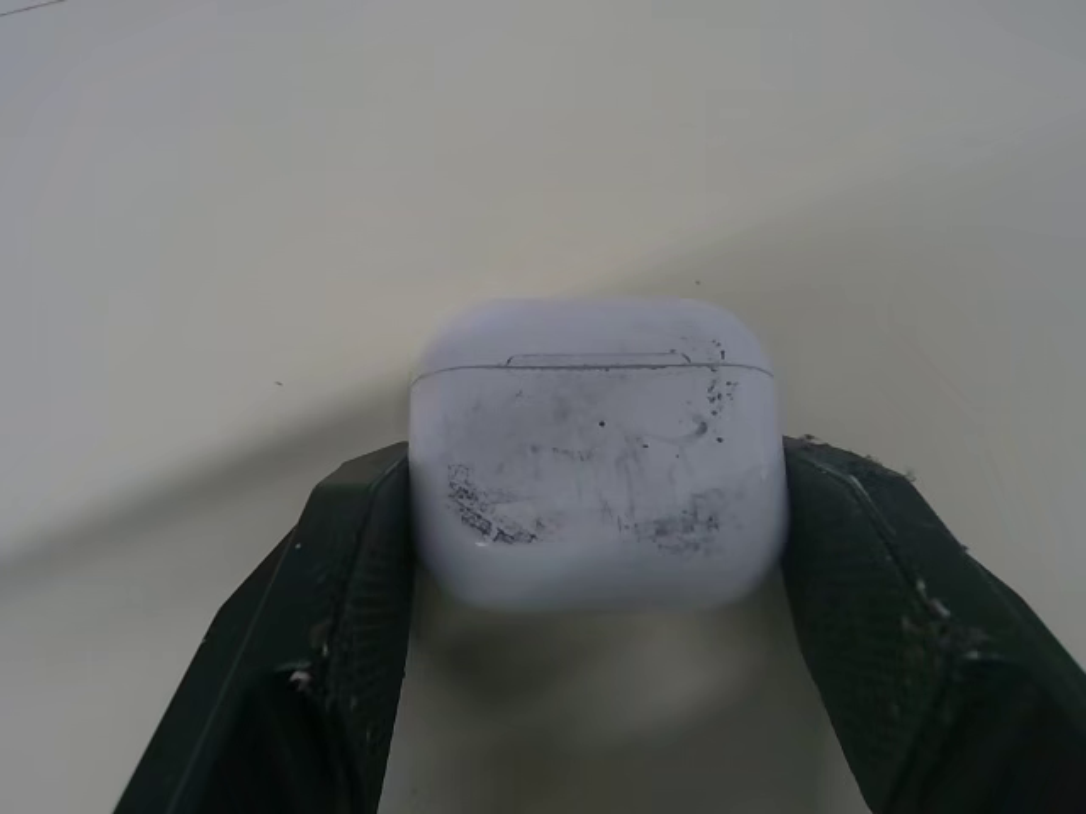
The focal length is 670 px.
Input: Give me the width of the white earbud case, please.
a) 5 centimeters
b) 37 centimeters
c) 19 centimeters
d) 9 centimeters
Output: a) 5 centimeters
